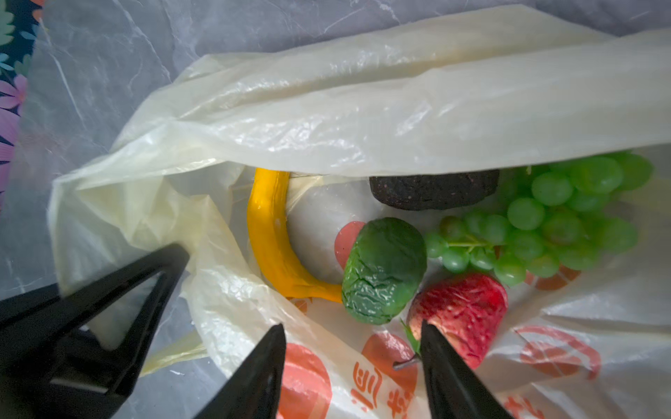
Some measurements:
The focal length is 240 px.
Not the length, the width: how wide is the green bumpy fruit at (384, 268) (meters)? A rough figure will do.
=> 0.05m.
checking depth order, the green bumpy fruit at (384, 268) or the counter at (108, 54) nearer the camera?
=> The green bumpy fruit.
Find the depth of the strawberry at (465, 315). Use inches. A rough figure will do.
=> 6in.
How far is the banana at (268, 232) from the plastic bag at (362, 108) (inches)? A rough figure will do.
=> 6in.
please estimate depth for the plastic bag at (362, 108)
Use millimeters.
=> 80mm.
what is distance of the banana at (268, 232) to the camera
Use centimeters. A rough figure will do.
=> 19cm.
